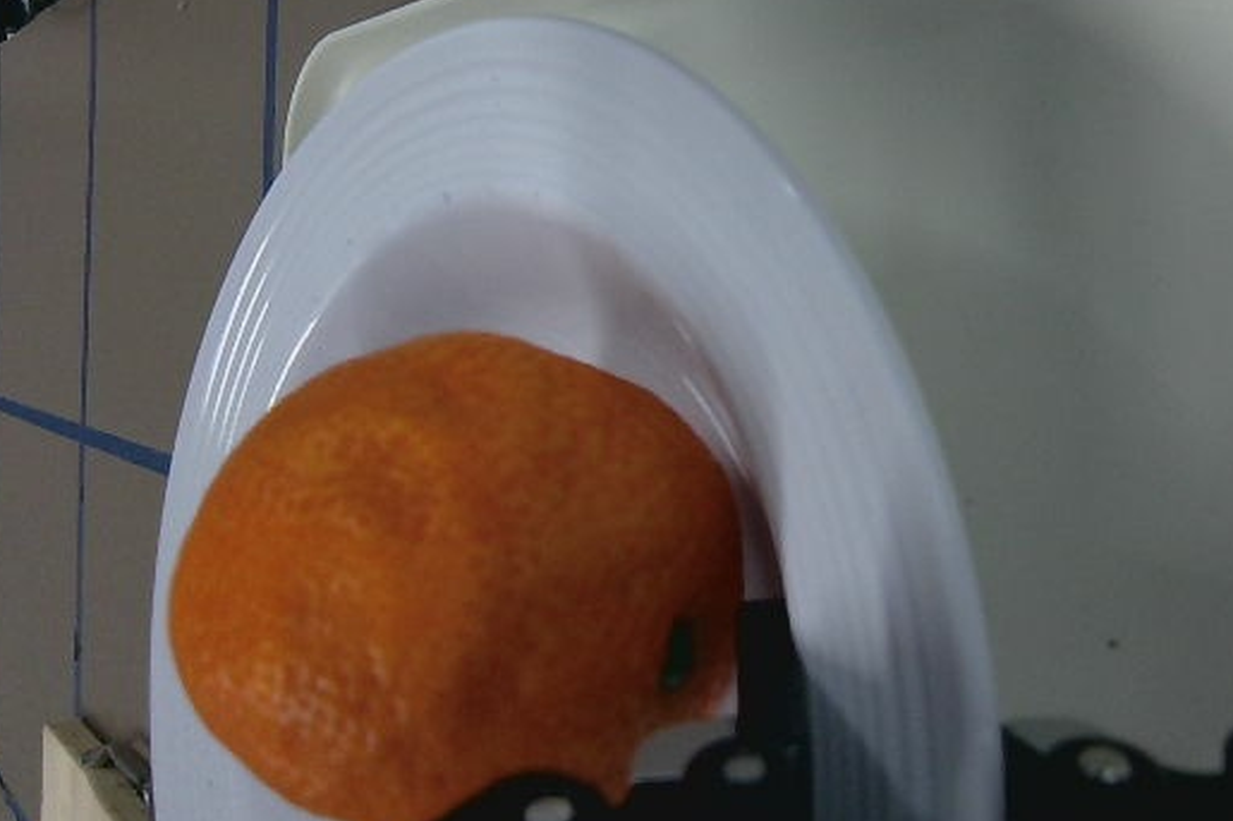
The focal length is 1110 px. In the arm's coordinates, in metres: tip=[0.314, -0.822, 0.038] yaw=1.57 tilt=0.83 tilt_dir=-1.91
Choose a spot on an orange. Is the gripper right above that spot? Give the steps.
Orange: at (456, 578)
Where the gripper would land: (817, 673)
Offset right in the image ≈ -0.014 m
Offset up in the image ≈ 0.018 m
Image right, in the arm's axes = (cos(yaw), sin(yaw)) = (cos(1.57), sin(1.57)) = (0.001, 1.000)
Image up, in the arm's axes = (-sin(yaw), cos(yaw)) = (-1.000, 0.001)
Move = offset right × image right + offset up × image up = -0.014 × (0.001, 1.000) + 0.018 × (-1.000, 0.001) = (-0.018, -0.014) m
Goal = tip + move = (0.314, -0.822) + (-0.018, -0.014) = (0.296, -0.836) m
Distance to move = √((-0.018)² + (-0.014)²) = 0.023 m
Lined up (within 0.02 m)? 0.023 ≥ 0.02, so no
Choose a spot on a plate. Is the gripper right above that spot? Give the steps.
Plate: at (530, 178)
Where the gripper would land: (817, 673)
Offset right in the image ≈ -0.023 m
Offset up in the image ≈ 0.072 m
Image right, in the arm's axes = (cos(yaw), sin(yaw)) = (cos(1.57), sin(1.57)) = (0.001, 1.000)
Image up, in the arm's axes = (-sin(yaw), cos(yaw)) = (-1.000, 0.001)
Move = offset right × image right + offset up × image up = -0.023 × (0.001, 1.000) + 0.072 × (-1.000, 0.001) = (-0.072, -0.023) m
Goal = tip + move = (0.314, -0.822) + (-0.072, -0.023) = (0.242, -0.845) m
Distance to move = √((-0.072)² + (-0.023)²) = 0.076 m
Lined up (within 0.02 m)? 0.076 ≥ 0.02, so no
